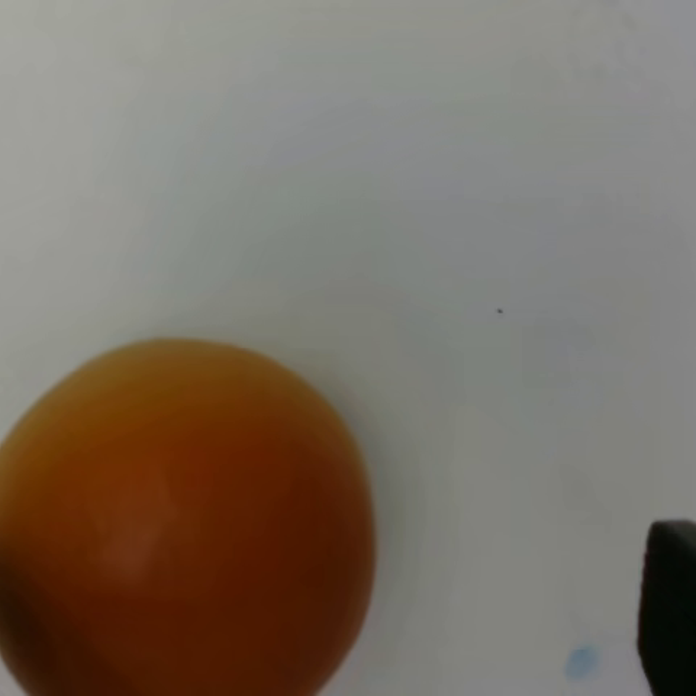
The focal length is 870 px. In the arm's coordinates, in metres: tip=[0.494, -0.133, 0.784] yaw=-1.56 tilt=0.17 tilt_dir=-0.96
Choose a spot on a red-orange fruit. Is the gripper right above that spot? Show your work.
Red-orange fruit: at (174, 514)
Where the gripper would land: (305, 564)
Gap right in the picture ≈ -0.018 m
Gap up in the picture ≈ 0.009 m
Picture right, in the arm's axes = (cos(yaw), sin(yaw)) = (cos(-1.56), sin(-1.56)) = (0.011, -1.000)
Picture up, in the arm's axes = (-sin(yaw), cos(yaw)) = (1.000, 0.011)
Move = gap right · picture right + gap up · picture up = -0.018 · (0.011, -1.000) + 0.009 · (1.000, 0.011) = (0.009, 0.018) m
New position = tip + move = (0.494, -0.133) + (0.009, 0.018) = (0.503, -0.115) m
Length of the move = √(0.009² + 0.018²) = 0.02012 m
Lined up (within 0.02 m)? 0.02012 ≥ 0.02, so no
